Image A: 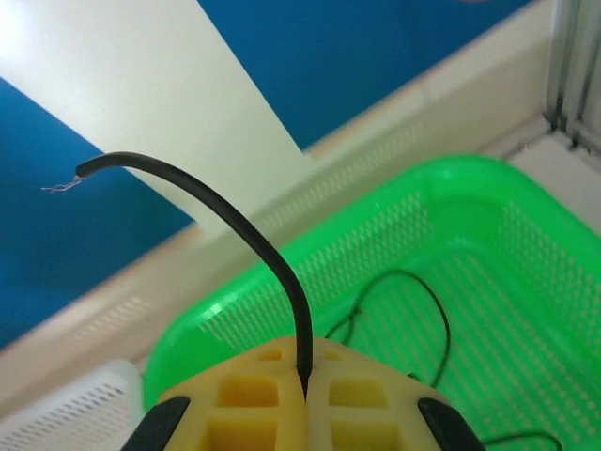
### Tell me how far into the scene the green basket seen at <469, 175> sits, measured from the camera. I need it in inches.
11.7 inches

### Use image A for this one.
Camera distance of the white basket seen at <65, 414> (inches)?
15.2 inches

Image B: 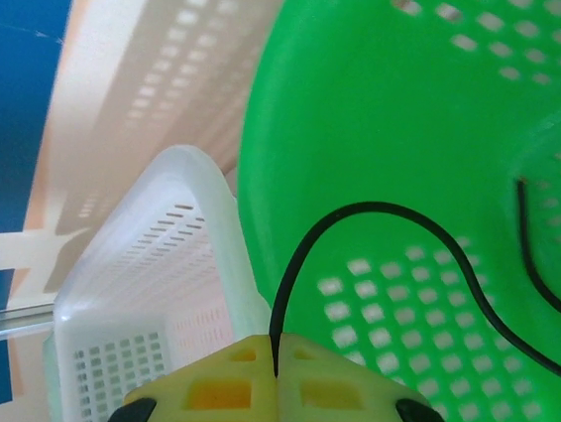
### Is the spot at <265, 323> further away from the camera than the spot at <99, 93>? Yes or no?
no

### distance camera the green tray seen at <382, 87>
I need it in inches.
4.2 inches

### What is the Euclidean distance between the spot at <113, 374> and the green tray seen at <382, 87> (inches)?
14.7 inches

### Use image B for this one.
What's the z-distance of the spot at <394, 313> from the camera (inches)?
4.8 inches

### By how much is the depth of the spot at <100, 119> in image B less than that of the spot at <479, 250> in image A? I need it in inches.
4.8 inches

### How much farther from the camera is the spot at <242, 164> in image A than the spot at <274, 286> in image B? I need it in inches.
8.8 inches

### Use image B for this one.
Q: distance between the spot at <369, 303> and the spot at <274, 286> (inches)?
1.2 inches

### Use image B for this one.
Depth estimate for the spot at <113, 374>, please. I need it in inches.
14.4 inches

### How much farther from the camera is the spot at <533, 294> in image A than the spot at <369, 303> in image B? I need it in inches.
7.5 inches

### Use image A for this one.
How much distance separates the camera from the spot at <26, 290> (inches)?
13.9 inches

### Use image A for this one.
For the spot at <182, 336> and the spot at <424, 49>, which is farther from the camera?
the spot at <182, 336>

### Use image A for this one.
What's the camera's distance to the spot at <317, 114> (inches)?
12.5 inches

